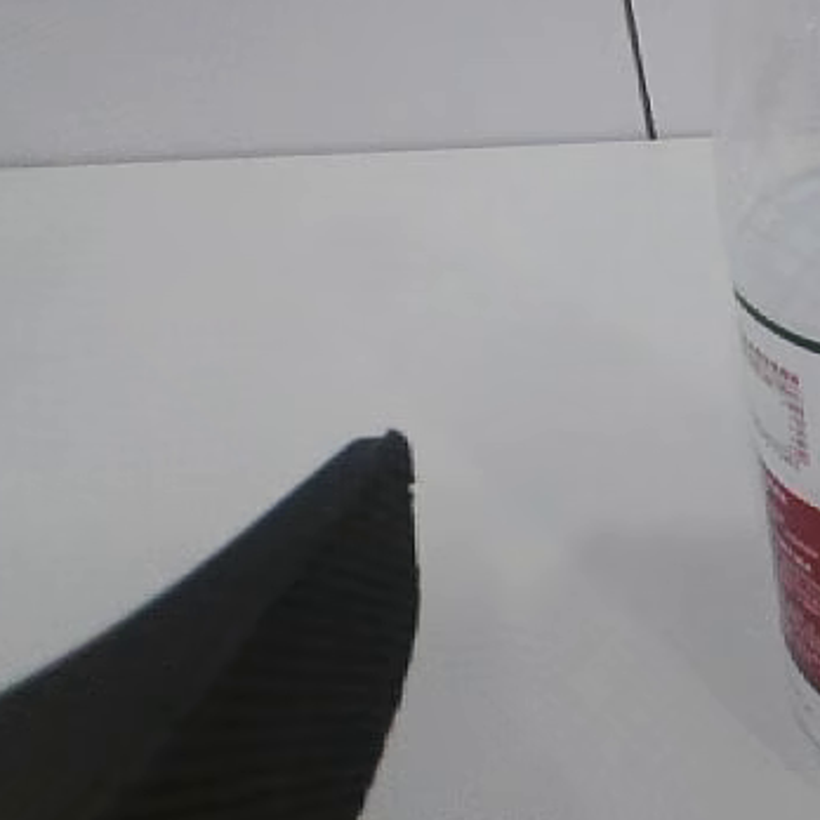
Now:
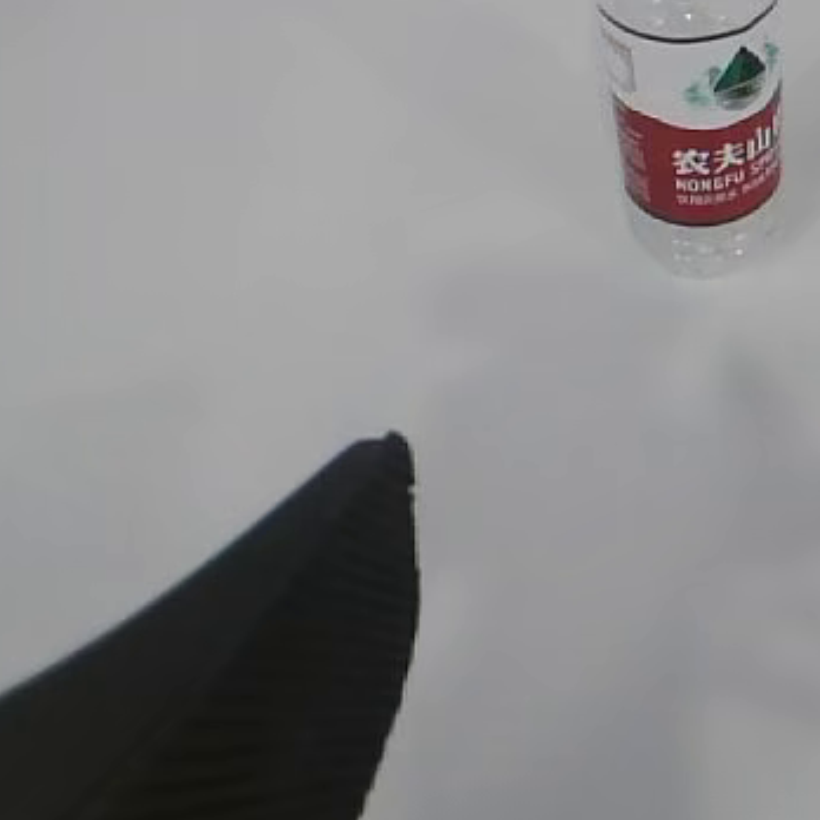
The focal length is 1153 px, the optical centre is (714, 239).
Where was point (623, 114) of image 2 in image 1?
[782, 506]
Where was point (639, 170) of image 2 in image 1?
[814, 619]
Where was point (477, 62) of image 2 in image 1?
[568, 391]
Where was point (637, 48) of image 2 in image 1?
[813, 376]
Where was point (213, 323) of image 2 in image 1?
out of view
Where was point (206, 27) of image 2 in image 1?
[214, 339]
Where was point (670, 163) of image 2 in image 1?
out of view
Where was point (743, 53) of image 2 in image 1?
out of view
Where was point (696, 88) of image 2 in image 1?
out of view
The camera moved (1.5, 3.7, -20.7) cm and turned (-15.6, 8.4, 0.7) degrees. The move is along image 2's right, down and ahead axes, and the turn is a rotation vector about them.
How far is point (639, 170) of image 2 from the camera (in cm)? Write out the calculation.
In image 1: (814, 619)
Lens distortion: small
With the camera's turn undone = (814, 619) rotated by (15.6, -8.4, -0.7) degrees = (645, 291)
Parallax in y = 291 − 170 = 121 px
Pixels from centre = 291 − 239 = 52 px
Depth = (focal length × move down − pixels from centre × move ahead) ÷ parallax = (1153 × 3.7 − 52 × (-20.7)) ÷ 121 = (4266.1 − (-1076.4)) ÷ 121 = 5342.5 ÷ 121 = 44.2 cm
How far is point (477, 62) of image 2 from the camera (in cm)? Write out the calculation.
In image 1: (568, 391)
Lens distortion: small
With the camera's turn undone = (568, 391) rotated by (15.6, -8.4, -0.7) degrees = (390, 77)
Parallax in x = 390 − 477 = -87 px
Pixels from centre = 390 − 714 = -324 px
Depth = (focal length × move right − pixels from centre × move ahead) ÷ parallax = (1153 × 1.5 − (-324) × (-20.7)) ÷ (-87) = (1729.5 − 6706.8) ÷ (-87) = -4977.3 ÷ (-87) = 57.2 cm
